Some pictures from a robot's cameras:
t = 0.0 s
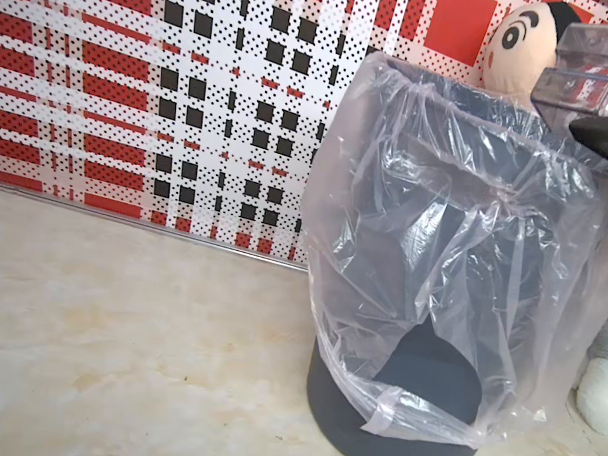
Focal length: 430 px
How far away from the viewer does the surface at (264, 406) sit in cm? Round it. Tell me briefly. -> 40 cm.
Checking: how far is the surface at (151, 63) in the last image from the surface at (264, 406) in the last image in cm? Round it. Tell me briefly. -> They're about 40 cm apart.
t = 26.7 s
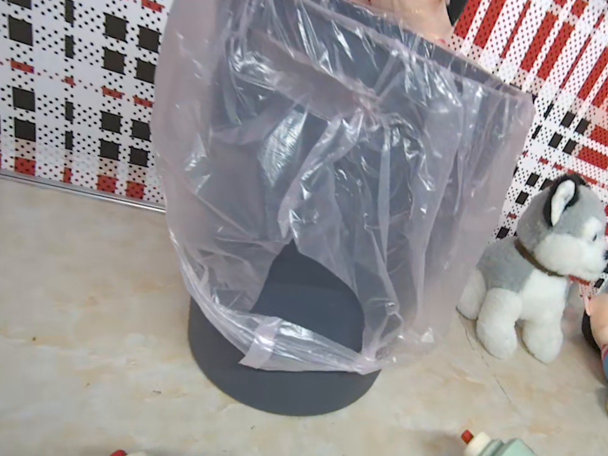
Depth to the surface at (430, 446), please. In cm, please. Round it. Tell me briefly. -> 37 cm, roughly.
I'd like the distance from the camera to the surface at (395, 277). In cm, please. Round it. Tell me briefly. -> It's 26 cm away.
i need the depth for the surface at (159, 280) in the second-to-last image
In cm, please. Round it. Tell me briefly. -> Looks like 53 cm.
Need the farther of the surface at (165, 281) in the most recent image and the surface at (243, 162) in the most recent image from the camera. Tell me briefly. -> Probably the surface at (165, 281) in the most recent image.
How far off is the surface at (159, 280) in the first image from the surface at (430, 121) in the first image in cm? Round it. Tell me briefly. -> Somewhere around 39 cm.
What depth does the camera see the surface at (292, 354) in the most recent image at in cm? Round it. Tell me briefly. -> The surface at (292, 354) in the most recent image sits about 30 cm away.
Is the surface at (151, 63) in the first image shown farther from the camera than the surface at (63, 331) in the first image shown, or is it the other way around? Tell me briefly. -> Probably the surface at (151, 63) in the first image shown.
